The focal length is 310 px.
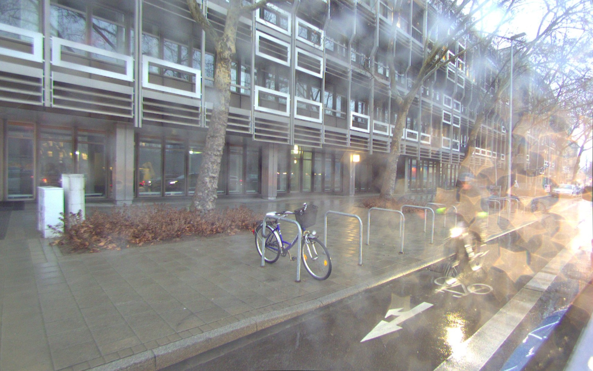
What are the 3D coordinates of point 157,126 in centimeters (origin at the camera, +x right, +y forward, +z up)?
(-570, 1295, 224)

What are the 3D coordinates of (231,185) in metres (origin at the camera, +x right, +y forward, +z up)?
(-3.91, 19.71, -0.21)

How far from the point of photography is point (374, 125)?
69.7ft

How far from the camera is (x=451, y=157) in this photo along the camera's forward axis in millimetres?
31268

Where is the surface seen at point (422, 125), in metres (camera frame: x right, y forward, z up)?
(12.58, 29.65, 5.21)

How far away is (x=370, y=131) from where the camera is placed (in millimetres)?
21009

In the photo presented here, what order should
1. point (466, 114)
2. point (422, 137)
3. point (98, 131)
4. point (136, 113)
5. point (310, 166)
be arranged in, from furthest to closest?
point (466, 114) → point (422, 137) → point (310, 166) → point (98, 131) → point (136, 113)

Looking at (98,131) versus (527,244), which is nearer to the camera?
(527,244)

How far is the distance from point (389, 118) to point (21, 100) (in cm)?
2064

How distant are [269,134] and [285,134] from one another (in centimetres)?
238

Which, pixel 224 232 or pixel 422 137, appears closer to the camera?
pixel 224 232

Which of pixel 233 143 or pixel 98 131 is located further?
pixel 233 143

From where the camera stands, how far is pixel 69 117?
11033 millimetres

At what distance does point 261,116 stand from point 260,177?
5984mm

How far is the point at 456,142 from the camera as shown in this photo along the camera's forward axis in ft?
117

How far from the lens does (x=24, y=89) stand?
961cm

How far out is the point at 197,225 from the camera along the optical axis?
7.10 metres

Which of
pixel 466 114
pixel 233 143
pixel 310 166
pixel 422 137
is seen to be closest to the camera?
pixel 233 143

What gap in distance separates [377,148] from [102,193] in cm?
1684

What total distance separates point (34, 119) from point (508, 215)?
67.3ft

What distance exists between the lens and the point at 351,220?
34.3ft

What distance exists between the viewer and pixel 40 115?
12.4 meters

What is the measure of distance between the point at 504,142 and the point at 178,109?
1897 inches
